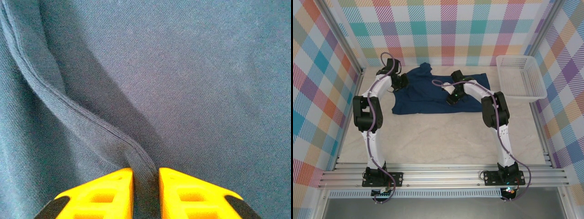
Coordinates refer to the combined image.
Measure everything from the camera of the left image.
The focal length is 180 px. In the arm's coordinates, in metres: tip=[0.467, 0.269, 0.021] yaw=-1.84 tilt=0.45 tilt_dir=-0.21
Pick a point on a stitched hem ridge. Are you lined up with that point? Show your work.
Stitched hem ridge: at (90, 127)
Spot straight below the gripper: (146, 177)
Offset right in the image: about -0.026 m
Offset up in the image: about 0.027 m
Image right, in the arm's axes = (cos(yaw), sin(yaw)) = (cos(-1.84), sin(-1.84)) = (-0.266, -0.964)
Image up, in the arm's axes = (-sin(yaw), cos(yaw)) = (0.964, -0.266)
Move = offset right * image right + offset up * image up = -0.026 * (-0.266, -0.964) + 0.027 * (0.964, -0.266) = (0.033, 0.018) m
New position = tip + move = (0.467, 0.269) + (0.033, 0.018) = (0.500, 0.287) m
Distance to move = sqrt(0.033^2 + 0.018^2) = 0.038 m
Lined up (within 0.02 m)? 0.038 >= 0.02, so no
